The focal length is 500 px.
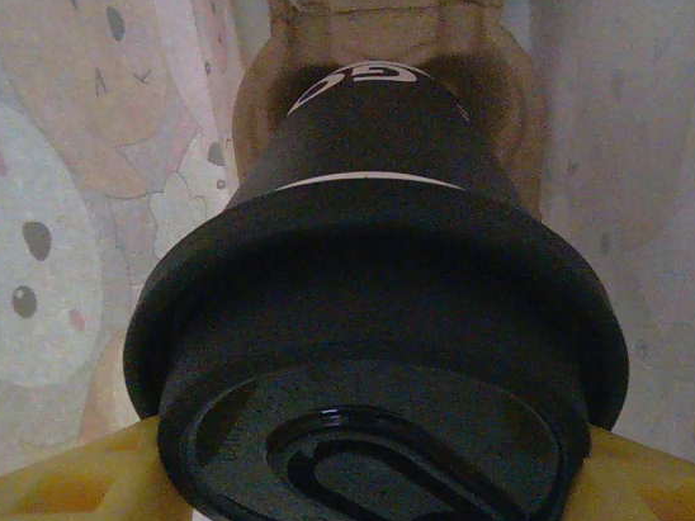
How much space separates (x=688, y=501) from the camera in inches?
2.69

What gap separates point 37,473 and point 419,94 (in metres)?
0.117

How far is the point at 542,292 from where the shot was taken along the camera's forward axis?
7.8cm

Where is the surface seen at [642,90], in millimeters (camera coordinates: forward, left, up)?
(188, -114, 66)

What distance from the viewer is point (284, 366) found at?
0.223ft

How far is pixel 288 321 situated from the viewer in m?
0.069

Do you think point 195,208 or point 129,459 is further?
point 195,208

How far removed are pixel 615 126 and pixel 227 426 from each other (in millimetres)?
191

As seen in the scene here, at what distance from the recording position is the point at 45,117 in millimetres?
211

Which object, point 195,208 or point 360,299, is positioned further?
point 195,208

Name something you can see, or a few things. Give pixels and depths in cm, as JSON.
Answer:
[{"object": "takeout coffee", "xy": [369, 283], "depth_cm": 7.1}]

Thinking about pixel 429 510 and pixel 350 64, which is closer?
pixel 429 510

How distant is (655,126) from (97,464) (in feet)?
0.716

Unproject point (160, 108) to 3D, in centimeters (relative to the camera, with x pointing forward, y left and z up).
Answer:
(20.7, 7.6, 6.2)

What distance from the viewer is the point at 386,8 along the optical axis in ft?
0.544

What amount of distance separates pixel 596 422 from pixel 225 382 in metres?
0.069

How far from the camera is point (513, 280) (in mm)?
77

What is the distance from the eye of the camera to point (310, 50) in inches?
6.65
